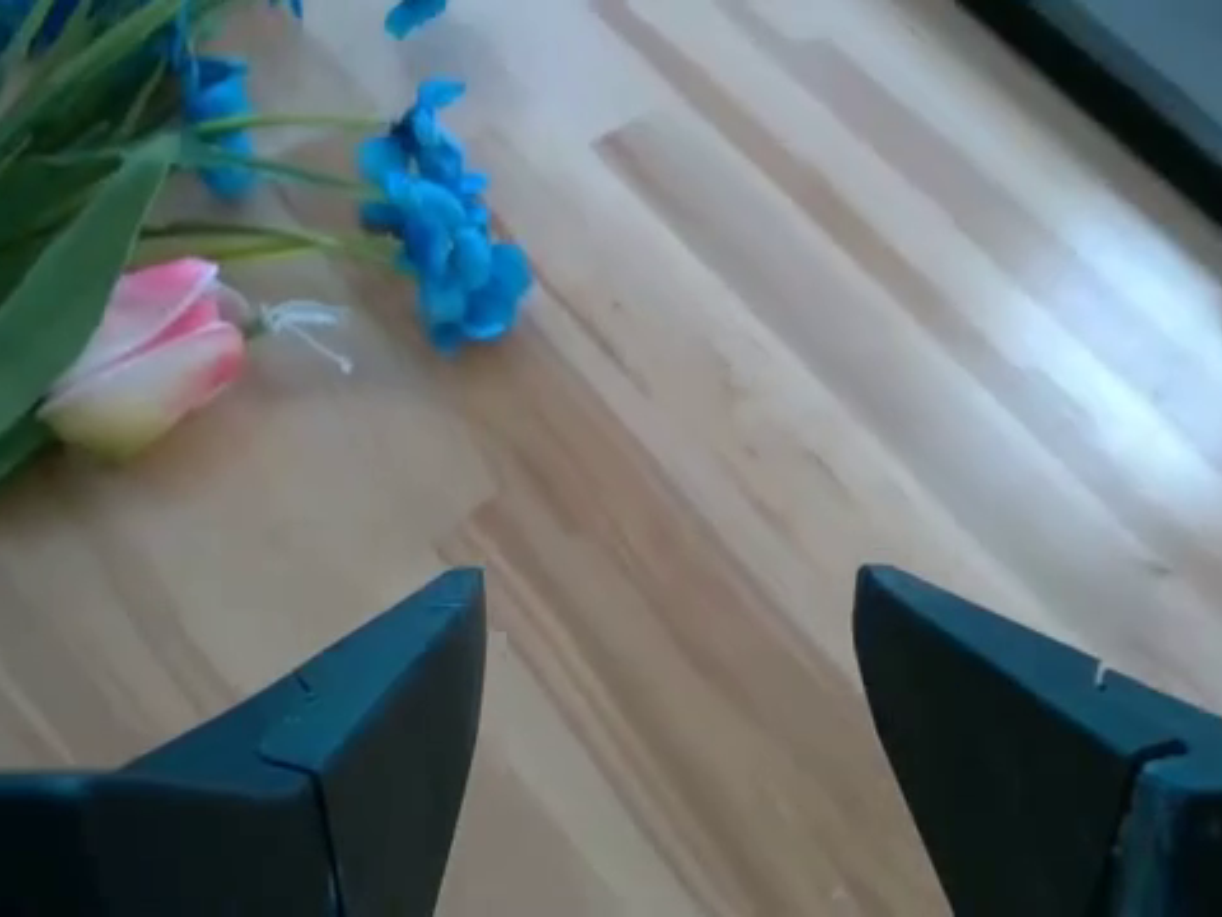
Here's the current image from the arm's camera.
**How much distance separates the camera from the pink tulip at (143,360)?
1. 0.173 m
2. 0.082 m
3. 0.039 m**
1. 0.173 m

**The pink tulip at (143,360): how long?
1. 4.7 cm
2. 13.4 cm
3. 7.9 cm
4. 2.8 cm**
1. 4.7 cm

